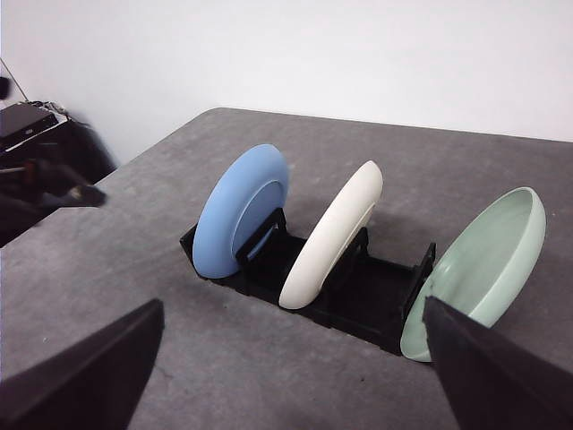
Q: Estimate the camera's range to pixel (279, 368). Roughly is fine. Reply in plain English.
A: 0.47m from the camera.
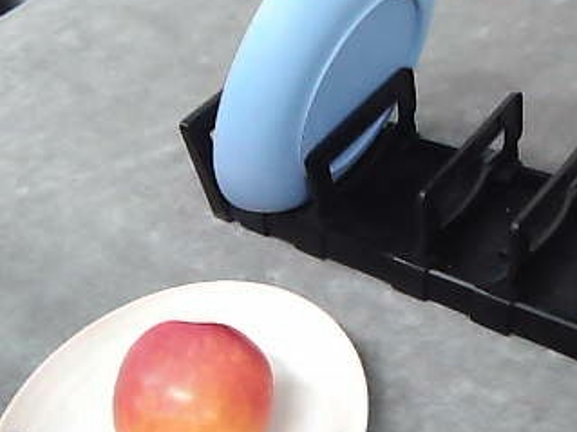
Q: Estimate the camera's range to pixel (373, 299). Roughly is fine. Reply in plain English.
A: 0.48m from the camera.
